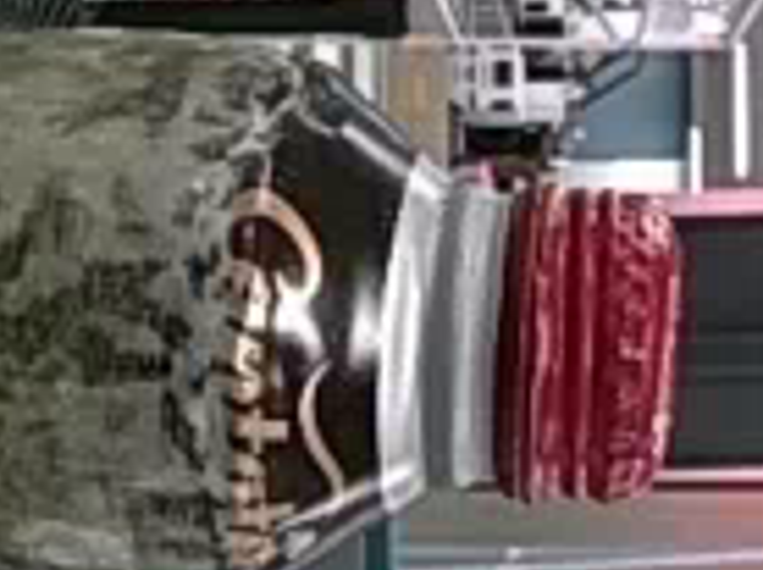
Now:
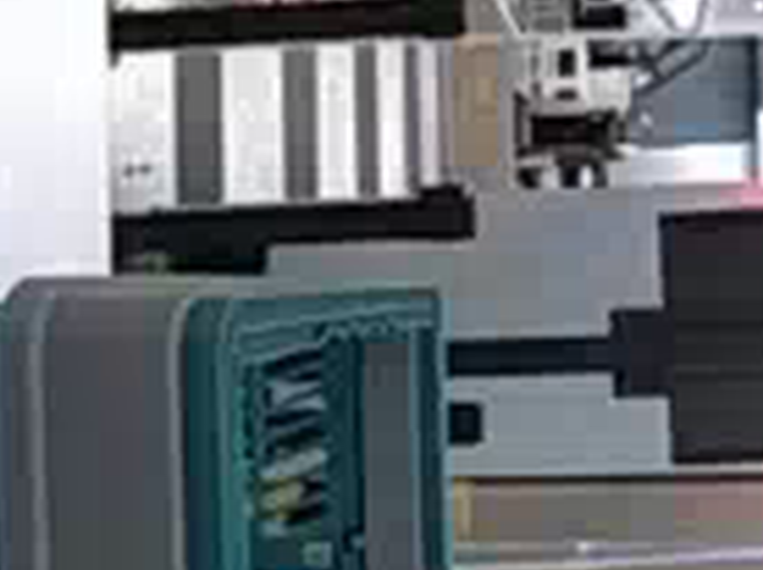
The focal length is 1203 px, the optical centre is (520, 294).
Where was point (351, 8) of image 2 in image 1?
[291, 4]
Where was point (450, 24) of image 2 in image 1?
[391, 25]
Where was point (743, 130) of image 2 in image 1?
[675, 146]
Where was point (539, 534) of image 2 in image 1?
[471, 538]
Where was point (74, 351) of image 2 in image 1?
moved
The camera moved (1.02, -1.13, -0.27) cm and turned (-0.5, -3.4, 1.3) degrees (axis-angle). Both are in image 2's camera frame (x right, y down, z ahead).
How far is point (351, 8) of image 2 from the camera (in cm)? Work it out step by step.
Match in image 1: (291, 4)
Lens distortion: small
With the camera's turn undone = (291, 4) rotated by (0.5, 3.4, -1.3) degrees = (357, 0)
Shift in y = 0 − 8 = -8 px, too small to triangulate
Estimated depth ≈ 178.3 cm
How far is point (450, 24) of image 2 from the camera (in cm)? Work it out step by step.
Match in image 1: (391, 25)
Lens distortion: small
With the camera's turn undone = (391, 25) rotated by (0.5, 3.4, -1.3) degrees = (456, 17)
Shift in y = 17 − 24 = -7 px, too small to triangulate
Estimated depth ≈ 179.6 cm
